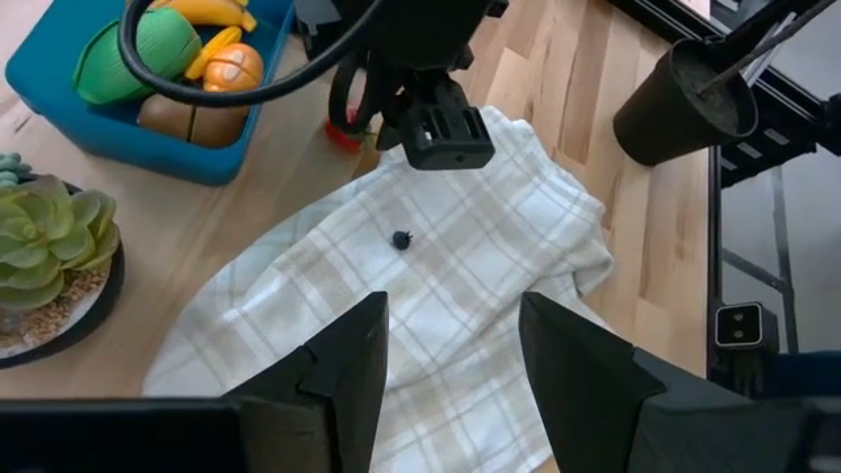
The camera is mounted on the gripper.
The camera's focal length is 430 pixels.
**With the teal-blue rectangular plastic tupperware @ (97, 126) as the fixed target, is the plaid cloth @ (501, 221) moved down or up in the image?**
up

**Which way — right or left — should the gripper move to back off from the teal-blue rectangular plastic tupperware @ (97, 126)?**
right

**When the teal-blue rectangular plastic tupperware @ (97, 126) is moved to the plaid cloth @ (501, 221), does it go right or left in the photo?**
right

**Does the teal-blue rectangular plastic tupperware @ (97, 126) lie farther from the camera than the plaid cloth @ (501, 221), or closer to it?**
closer

